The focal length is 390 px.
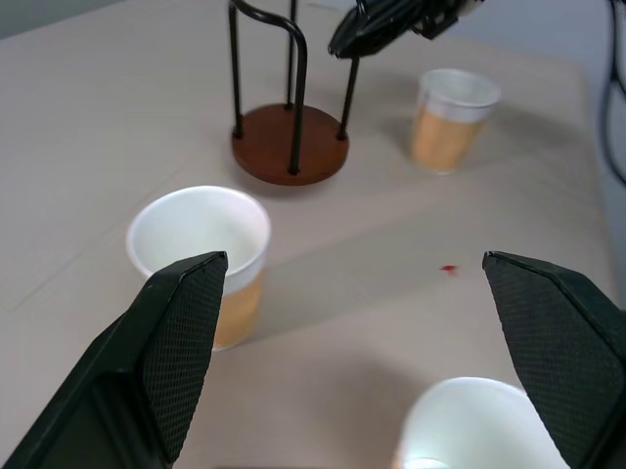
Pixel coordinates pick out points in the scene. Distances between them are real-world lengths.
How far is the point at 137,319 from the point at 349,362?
20.7 cm

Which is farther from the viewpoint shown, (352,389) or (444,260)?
(444,260)

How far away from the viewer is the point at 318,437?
22.1cm

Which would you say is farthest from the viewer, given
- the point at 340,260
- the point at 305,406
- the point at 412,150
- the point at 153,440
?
the point at 412,150

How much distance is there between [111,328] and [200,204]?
0.174m

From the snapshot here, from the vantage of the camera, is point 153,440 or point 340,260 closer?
point 153,440

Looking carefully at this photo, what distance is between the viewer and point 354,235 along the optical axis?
0.326 m

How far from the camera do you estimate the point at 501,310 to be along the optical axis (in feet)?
0.316

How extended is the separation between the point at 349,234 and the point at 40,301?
0.238 metres

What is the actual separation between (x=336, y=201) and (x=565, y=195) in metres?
0.232

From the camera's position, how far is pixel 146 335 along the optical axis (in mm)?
63

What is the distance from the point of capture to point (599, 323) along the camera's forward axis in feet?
0.210

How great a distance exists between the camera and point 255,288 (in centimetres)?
22.0

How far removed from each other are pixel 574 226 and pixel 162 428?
395 mm

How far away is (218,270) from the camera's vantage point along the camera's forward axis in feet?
0.325

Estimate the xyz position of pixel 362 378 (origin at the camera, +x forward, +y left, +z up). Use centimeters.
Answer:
(24.6, -3.2, -9.2)

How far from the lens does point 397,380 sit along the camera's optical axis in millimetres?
246

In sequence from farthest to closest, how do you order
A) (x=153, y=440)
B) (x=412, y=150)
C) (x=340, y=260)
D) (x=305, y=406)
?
(x=412, y=150)
(x=340, y=260)
(x=305, y=406)
(x=153, y=440)

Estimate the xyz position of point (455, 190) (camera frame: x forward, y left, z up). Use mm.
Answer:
(376, -139, 45)

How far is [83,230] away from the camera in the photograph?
31.9 centimetres

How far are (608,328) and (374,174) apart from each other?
1.084 feet

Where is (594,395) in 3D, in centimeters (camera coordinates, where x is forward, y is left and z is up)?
(6.4, -4.7, -2.7)
